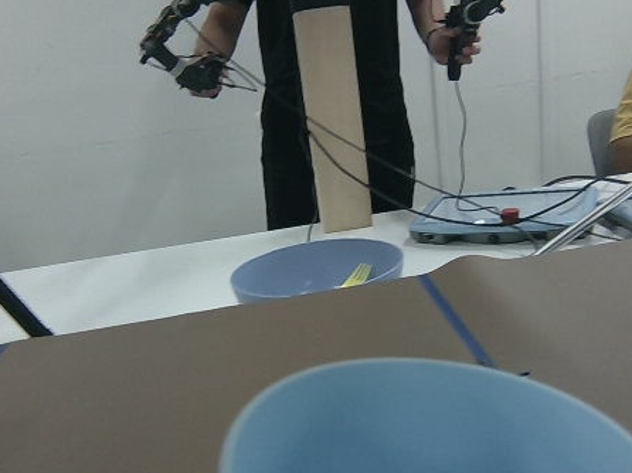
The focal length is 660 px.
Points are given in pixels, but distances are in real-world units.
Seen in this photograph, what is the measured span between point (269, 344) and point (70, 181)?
208.5 centimetres

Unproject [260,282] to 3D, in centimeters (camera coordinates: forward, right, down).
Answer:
(78.1, -6.6, 5.5)

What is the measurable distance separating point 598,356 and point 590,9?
2.38m

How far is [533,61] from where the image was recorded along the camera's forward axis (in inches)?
97.95

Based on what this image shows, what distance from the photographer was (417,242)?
1.08 metres

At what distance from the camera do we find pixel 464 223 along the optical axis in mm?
1029

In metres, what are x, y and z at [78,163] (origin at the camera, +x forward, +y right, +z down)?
(2.413, -0.840, -0.257)

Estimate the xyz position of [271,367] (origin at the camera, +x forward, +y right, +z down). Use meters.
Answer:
(0.499, -0.034, 0.100)

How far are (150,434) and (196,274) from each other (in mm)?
685

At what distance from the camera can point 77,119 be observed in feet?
7.78

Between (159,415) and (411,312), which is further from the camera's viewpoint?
(411,312)

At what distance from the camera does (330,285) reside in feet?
2.65

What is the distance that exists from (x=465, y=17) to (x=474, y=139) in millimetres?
1334

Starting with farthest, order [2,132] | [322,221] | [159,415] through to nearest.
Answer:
[2,132], [322,221], [159,415]

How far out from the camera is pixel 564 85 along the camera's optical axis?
2.52 m

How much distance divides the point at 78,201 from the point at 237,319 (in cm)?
201.8

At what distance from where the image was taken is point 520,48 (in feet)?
8.11

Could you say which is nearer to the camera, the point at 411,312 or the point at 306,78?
the point at 411,312

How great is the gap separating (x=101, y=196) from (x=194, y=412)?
213.8cm

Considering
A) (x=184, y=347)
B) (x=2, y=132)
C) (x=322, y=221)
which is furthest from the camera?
(x=2, y=132)

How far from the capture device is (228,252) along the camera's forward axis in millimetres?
1201

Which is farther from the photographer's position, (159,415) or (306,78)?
(306,78)

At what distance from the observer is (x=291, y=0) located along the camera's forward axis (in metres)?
1.14
